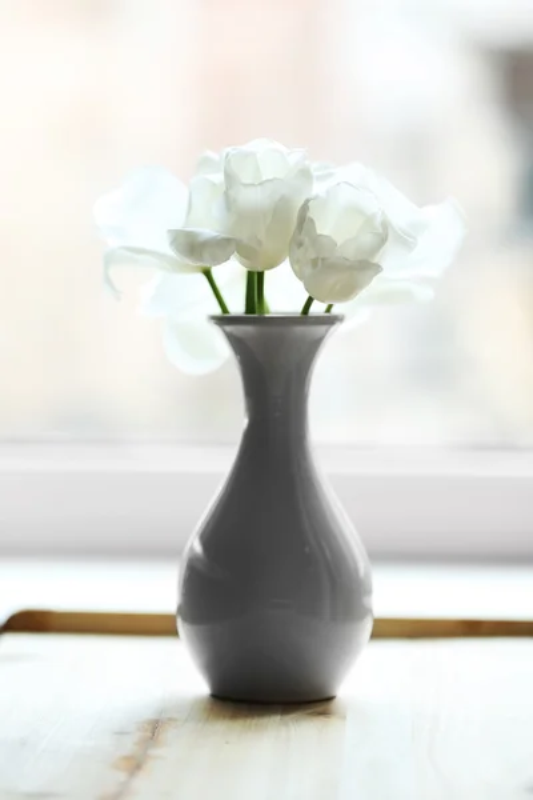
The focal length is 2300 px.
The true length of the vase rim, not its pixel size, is 6.9 cm.
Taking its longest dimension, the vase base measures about 6.4 cm.
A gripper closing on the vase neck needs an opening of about 3.8 cm.
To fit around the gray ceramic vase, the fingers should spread 8.9 cm.
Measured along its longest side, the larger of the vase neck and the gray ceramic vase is the gray ceramic vase.
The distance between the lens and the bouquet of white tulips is 117.1 cm.
